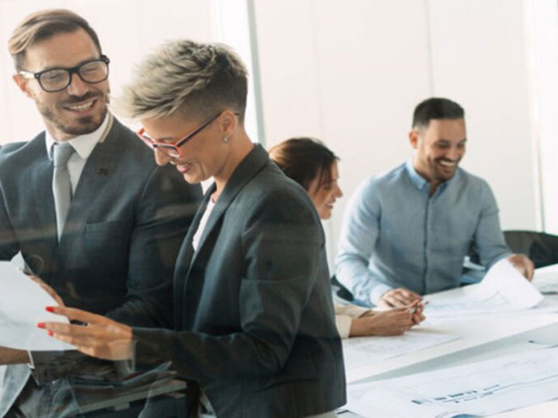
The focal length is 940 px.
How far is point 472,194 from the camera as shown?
2.88m

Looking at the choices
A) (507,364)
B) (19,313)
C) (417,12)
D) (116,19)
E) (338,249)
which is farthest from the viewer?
(417,12)

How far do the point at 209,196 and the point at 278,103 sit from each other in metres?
0.45

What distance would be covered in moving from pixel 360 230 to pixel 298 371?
1069mm

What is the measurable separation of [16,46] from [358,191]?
4.07ft

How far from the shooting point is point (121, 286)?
135 cm

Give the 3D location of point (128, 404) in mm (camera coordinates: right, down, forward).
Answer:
(-225, 293, 1388)

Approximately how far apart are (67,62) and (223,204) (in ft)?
1.00

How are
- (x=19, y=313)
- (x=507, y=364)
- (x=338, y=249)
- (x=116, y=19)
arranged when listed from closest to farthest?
(x=19, y=313), (x=116, y=19), (x=507, y=364), (x=338, y=249)

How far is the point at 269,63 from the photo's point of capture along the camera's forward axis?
1.73 m

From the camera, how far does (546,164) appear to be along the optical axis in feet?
12.6

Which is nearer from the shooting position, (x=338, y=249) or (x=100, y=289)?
(x=100, y=289)

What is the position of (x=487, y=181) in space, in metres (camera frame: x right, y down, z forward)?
(0.70, -0.09, 3.18)

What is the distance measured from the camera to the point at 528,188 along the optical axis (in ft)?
12.2

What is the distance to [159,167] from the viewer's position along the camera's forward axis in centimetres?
137

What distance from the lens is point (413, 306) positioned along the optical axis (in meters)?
2.15

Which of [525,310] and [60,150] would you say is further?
[525,310]

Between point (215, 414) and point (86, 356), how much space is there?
9.8 inches

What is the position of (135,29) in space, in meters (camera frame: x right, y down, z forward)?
(-0.22, -0.28, 1.45)

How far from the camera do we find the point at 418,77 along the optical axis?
273cm

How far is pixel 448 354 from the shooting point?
193 centimetres

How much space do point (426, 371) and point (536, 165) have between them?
215 centimetres
